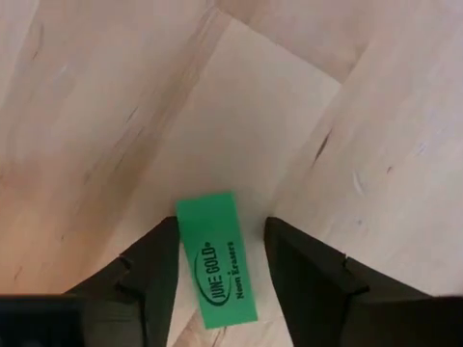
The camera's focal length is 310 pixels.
### In gripper coordinates, how is the green eraser near (217, 257) offset from the fingertips, in cm?
Left: 0.4 cm / down: 0.4 cm / back: 1.2 cm.

